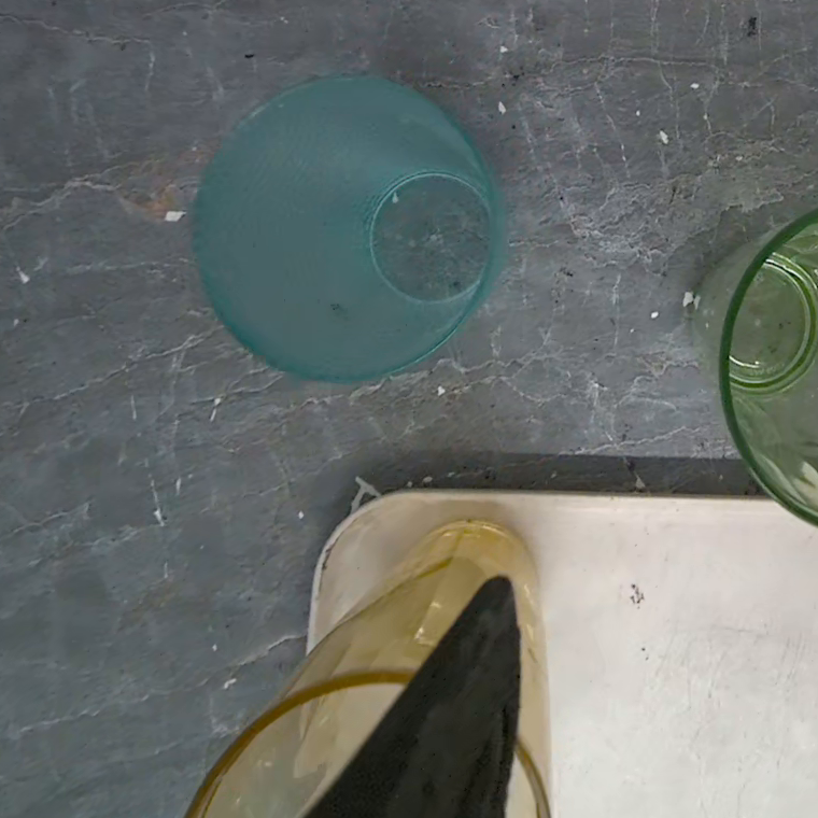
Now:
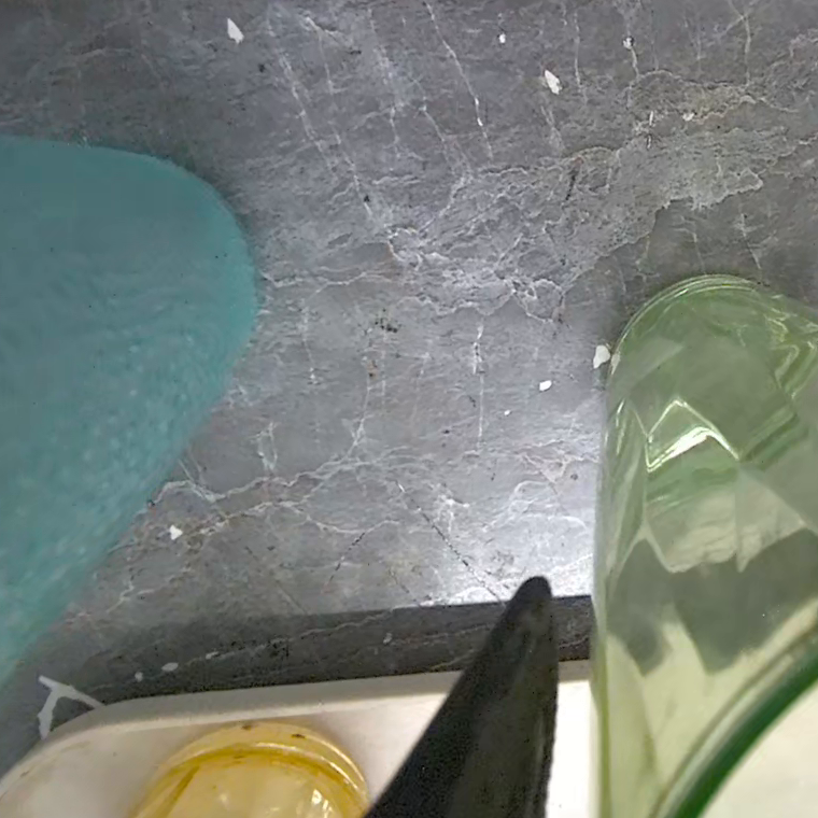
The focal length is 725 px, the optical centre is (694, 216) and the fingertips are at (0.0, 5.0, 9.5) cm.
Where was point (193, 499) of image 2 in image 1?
[452, 371]
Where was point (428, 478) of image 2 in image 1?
[584, 368]
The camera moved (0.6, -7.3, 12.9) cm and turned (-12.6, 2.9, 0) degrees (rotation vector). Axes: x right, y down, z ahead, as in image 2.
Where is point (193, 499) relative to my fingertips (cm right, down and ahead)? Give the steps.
Same point in image 1: (452, 371)
Lens distortion: small
With the camera's turn undone = (452, 371) rotated by (12.6, -2.9, 0) degrees = (416, 211)
Parallax in y = 211 - 499 = -288 px
Pixels from centre = 211 - 216 = -5 px
Depth = (focal length × move down - pixels from centre × move ahead) / parallax = (725 × (-7.3) - (-5) × 12.9) / (-288) = (-5292.5 - (-64.5)) / (-288) = -5228 / (-288) = 18.2 cm
Right of the camera ≈ -12.6 cm
Down from the camera ≈ 6.7 cm
From the fingertips = (right, down, depth) - fingertips = (-12.6, 6.7, 18.2) - (0.0, 5.0, 9.5) = (-12.6, 1.7, 8.7) cm
Between the fingers? no
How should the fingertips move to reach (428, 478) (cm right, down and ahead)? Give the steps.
Same point in image 1: (584, 368)
Lens distortion: small
With the camera's turn undone = (584, 368) rotated by (12.6, -2.9, 0) degrees = (549, 207)
Parallax in y = 207 - 478 = -271 px
Pixels from centre = 207 - 216 = -9 px
Depth = (focal length × move down - pixels from centre × move ahead) / parallax = (725 × (-7.3) - (-9) × 12.9) / (-271) = (-5292.5 - (-116.1)) / (-271) = -5176.4 / (-271) = 19.1 cm
Right of the camera ≈ -7.0 cm
Down from the camera ≈ 6.5 cm
From the fingertips = (right, down, depth) - fingertips = (-7.0, 6.5, 19.1) - (0.0, 5.0, 9.5) = (-7.0, 1.5, 9.6) cm
Between the fingers? no
